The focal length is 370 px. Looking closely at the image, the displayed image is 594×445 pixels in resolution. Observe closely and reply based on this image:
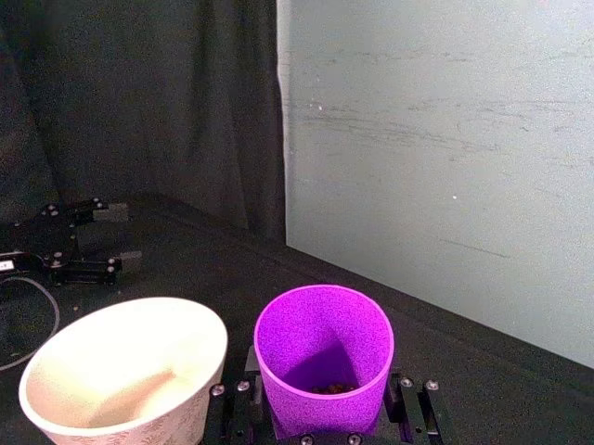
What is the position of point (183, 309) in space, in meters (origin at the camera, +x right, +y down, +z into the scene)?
(-0.097, 0.074, 0.314)

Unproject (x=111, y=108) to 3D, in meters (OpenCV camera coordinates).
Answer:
(-0.381, -0.236, 0.750)

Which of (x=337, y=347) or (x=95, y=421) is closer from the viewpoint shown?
(x=337, y=347)

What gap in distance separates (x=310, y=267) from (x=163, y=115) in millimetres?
516

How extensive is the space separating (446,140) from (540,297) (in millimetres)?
321

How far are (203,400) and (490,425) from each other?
0.760 ft

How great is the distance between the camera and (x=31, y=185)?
71.4cm

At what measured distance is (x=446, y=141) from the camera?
0.66m

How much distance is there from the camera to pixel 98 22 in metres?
0.68

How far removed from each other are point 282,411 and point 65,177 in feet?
2.61

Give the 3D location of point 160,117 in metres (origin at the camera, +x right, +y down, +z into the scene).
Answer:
(-0.299, -0.233, 0.800)

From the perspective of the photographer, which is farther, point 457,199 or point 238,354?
point 457,199

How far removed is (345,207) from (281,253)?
0.34 metres

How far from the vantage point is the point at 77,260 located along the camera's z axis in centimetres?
32.7

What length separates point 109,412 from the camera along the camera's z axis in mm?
287

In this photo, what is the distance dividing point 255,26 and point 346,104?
262 millimetres

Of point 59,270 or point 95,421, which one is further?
point 59,270

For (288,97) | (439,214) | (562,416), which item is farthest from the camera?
(288,97)

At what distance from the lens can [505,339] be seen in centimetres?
37.9

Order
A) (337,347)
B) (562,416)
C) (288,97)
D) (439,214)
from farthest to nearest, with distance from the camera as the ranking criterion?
(288,97), (439,214), (562,416), (337,347)

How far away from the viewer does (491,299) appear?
2.279ft

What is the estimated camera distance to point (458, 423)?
298 mm

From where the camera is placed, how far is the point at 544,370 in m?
0.34
